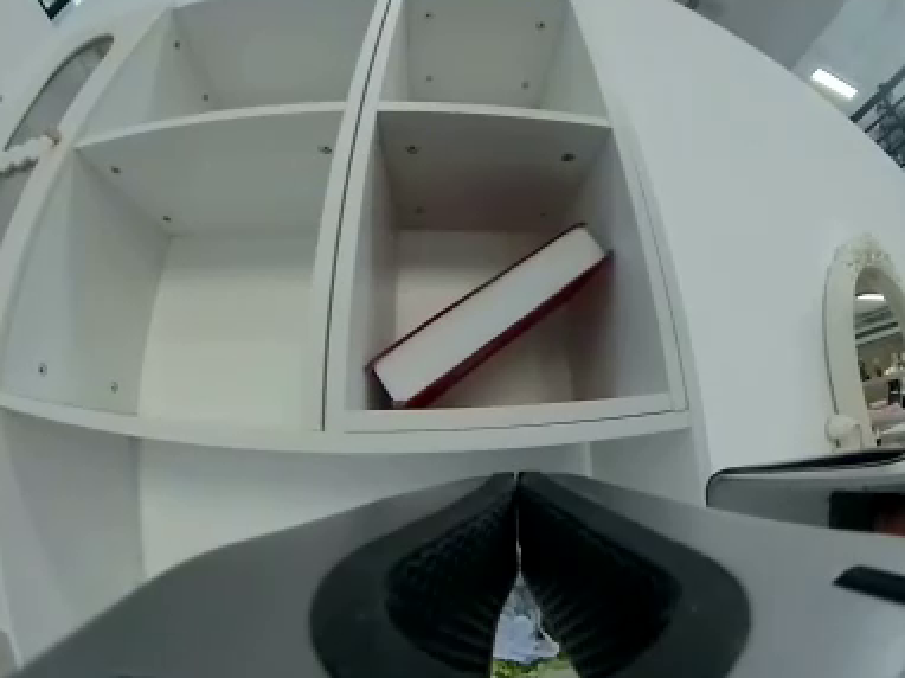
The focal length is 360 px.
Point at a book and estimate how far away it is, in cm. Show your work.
Pixel: (489, 314)
Endpoints: (470, 291), (508, 342)
Apparent size = √((508 − 470)² + (342 − 291)²) = 64 px
Actual size ≈ 6.0 cm
Depth = focal length × actual size / apparent size = 360 × 6.0 / 64 = 33.8 cm
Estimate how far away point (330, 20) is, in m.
0.465
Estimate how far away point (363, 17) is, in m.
0.471
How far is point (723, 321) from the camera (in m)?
0.593
